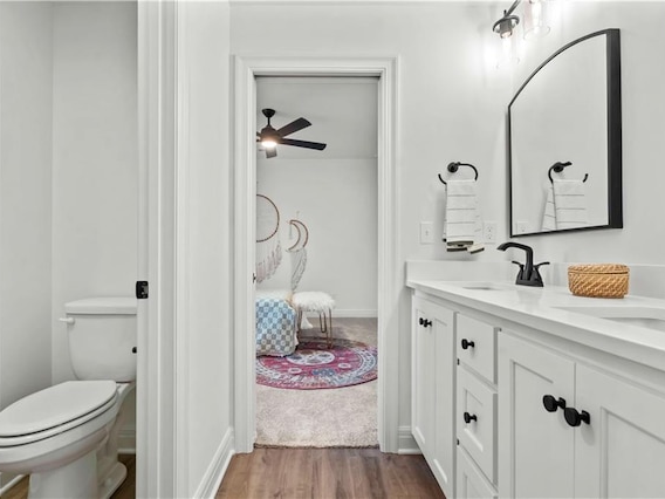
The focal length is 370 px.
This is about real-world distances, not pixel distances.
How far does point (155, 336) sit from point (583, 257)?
1.66 metres

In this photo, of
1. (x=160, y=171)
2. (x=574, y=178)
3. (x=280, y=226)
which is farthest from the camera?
(x=280, y=226)

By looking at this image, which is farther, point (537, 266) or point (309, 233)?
point (309, 233)

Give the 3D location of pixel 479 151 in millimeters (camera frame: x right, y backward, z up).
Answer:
(807, -2048, 539)

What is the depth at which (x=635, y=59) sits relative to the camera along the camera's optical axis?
130 centimetres

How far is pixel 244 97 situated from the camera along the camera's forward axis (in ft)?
6.47

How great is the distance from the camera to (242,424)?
1.93 meters

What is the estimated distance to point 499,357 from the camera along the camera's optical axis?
1.01m

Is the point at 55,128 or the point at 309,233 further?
the point at 309,233

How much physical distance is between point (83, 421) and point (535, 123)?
2302 millimetres

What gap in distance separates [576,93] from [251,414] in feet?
7.10

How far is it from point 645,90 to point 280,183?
4.81 m

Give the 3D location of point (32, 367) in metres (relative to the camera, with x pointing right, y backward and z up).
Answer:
(-1.47, -1.76, -0.58)

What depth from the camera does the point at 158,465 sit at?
46.4 inches

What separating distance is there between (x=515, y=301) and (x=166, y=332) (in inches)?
42.5

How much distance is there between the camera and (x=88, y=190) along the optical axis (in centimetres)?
191

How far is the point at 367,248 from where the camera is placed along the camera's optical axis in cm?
579

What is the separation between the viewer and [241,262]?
1960 millimetres

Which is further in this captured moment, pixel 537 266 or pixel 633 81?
pixel 537 266

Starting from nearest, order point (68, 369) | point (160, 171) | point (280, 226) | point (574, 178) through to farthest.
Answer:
point (160, 171), point (574, 178), point (68, 369), point (280, 226)

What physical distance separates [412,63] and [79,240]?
2.03m

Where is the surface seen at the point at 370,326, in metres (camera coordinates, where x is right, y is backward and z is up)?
(0.53, -5.15, -1.07)

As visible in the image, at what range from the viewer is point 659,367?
0.52 meters
